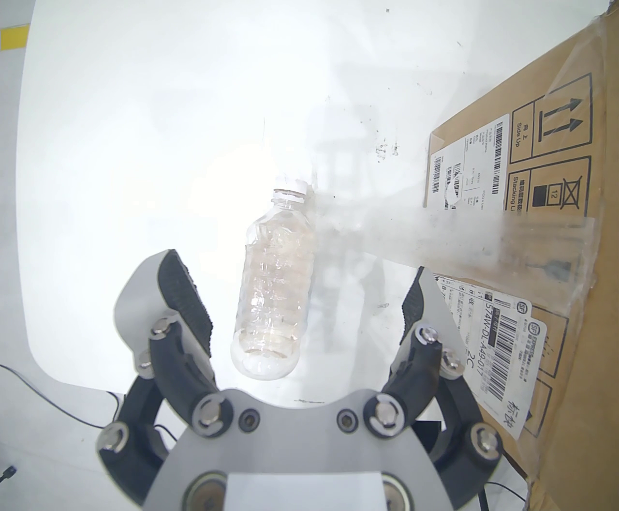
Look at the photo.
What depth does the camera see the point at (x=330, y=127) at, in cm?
22.9
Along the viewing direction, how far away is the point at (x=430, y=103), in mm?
226
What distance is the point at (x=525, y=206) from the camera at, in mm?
123
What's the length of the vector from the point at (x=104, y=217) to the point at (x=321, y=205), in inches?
9.2
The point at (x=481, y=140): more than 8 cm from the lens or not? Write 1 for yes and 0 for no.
1
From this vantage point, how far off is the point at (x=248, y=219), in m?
0.242
